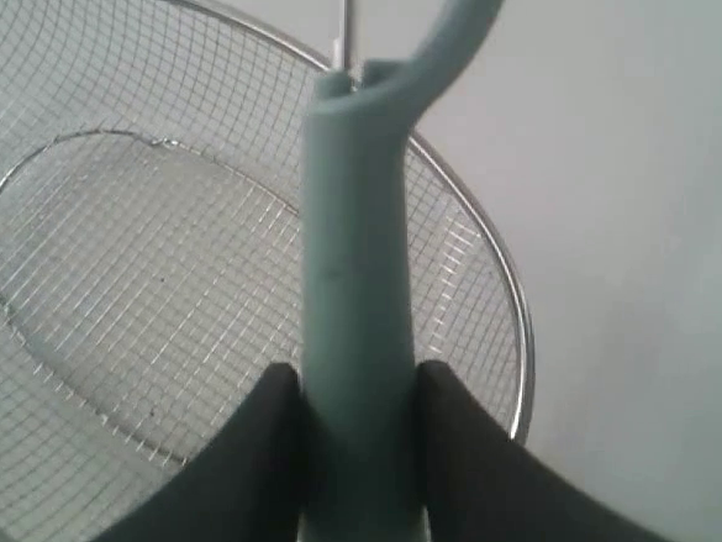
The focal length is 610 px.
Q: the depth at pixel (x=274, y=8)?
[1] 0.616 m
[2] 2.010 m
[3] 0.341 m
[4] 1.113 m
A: [3] 0.341 m
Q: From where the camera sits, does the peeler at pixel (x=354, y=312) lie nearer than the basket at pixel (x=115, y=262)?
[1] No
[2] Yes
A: [2] Yes
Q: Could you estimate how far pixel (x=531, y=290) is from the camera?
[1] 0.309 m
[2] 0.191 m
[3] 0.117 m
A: [1] 0.309 m
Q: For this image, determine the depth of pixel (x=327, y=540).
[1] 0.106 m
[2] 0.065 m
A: [2] 0.065 m
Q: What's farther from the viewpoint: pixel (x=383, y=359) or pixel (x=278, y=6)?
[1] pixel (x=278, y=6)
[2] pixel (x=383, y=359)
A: [1] pixel (x=278, y=6)
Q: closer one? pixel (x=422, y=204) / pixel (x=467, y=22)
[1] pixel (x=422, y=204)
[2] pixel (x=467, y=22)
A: [2] pixel (x=467, y=22)
